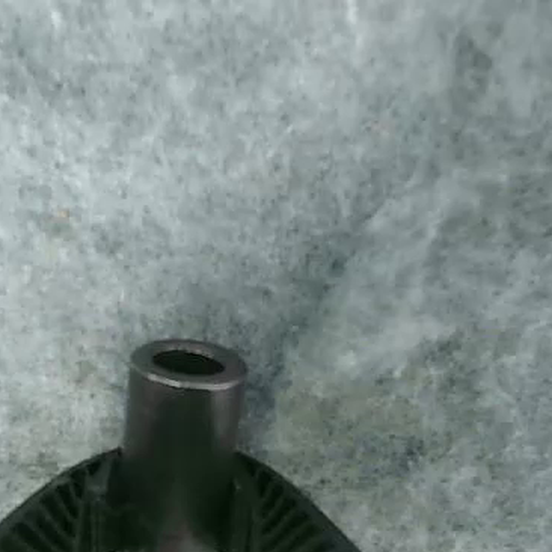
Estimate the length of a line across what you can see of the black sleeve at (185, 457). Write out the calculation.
Physical span: about 1.8 cm
Endpoints: (122, 449), (231, 463)
Span in the image = sqrt((231 - 122)^2 + (463 - 449)^2) = 110 px
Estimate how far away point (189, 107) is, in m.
0.113
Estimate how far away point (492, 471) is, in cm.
12.8
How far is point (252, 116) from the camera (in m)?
0.114
